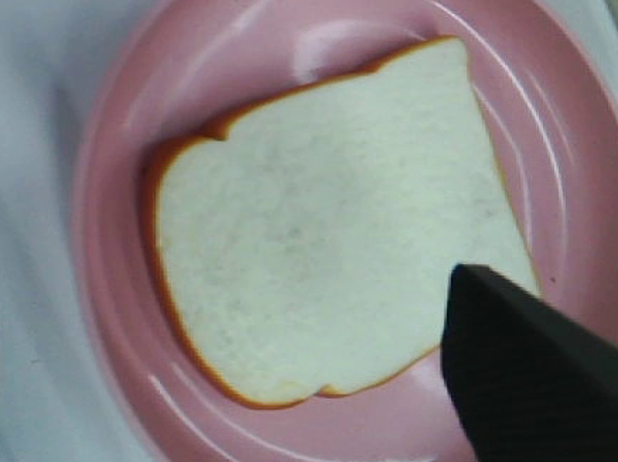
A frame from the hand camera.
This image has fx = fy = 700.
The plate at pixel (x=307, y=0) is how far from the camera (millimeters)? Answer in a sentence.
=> The camera sees the plate at pixel (x=307, y=0) at a depth of 255 millimeters.
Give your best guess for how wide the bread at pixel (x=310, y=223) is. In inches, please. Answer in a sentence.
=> Side to side, the width of the bread at pixel (x=310, y=223) is about 5.1 inches.
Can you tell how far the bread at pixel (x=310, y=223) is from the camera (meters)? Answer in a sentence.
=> Along the camera's viewing axis, the bread at pixel (x=310, y=223) is 0.230 meters out.
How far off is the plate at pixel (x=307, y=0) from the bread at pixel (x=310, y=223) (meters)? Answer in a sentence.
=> Taking depth into account, the bread at pixel (x=310, y=223) and the plate at pixel (x=307, y=0) are 0.083 meters apart.
